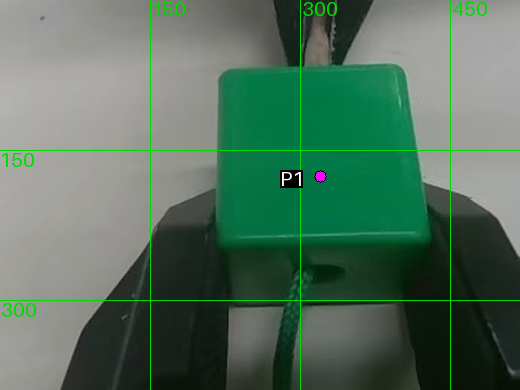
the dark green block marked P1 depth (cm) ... 7.6
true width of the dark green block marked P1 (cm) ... 2.7
